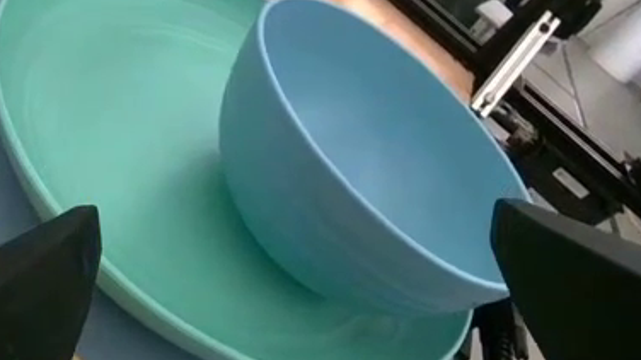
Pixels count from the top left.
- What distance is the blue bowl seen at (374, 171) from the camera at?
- 293 millimetres.
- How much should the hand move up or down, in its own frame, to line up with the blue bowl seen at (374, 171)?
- 68 millimetres down.
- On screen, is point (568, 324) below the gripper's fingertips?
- Yes.
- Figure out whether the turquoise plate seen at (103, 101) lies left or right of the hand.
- Left.
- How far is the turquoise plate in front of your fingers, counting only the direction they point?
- 150 millimetres.
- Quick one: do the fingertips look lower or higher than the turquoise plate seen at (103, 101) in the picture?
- Lower.
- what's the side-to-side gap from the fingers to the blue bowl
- 59 millimetres to the right.
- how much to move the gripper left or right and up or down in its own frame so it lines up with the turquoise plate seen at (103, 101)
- 75 millimetres to the left; 23 millimetres down.
